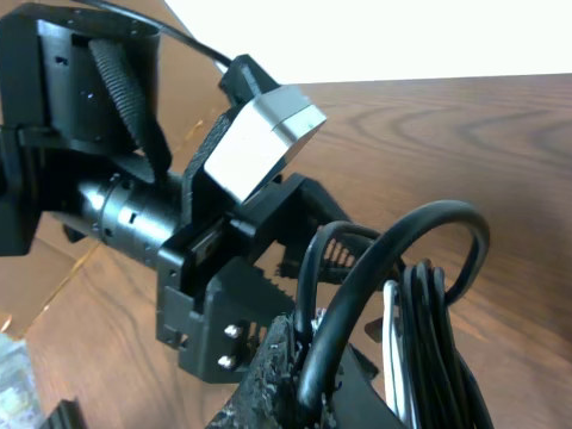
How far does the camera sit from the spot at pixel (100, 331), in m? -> 0.719
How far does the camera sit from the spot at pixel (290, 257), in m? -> 0.241
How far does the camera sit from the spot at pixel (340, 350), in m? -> 0.074
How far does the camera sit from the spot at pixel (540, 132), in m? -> 0.437
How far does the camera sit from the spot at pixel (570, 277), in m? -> 0.335
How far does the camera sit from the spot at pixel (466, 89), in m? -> 0.545
